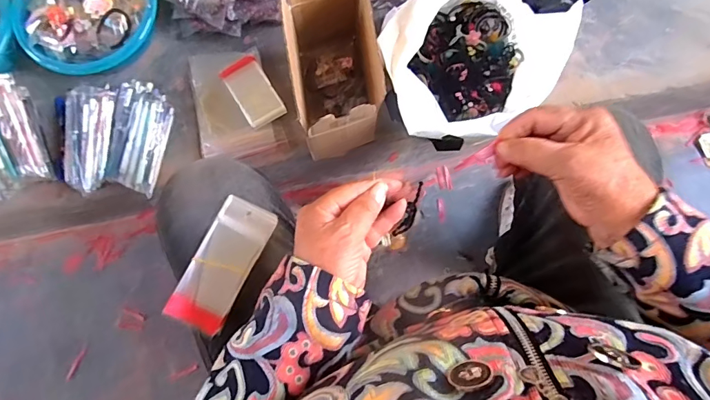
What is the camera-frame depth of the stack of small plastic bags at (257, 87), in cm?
70.6
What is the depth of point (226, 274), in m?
0.39
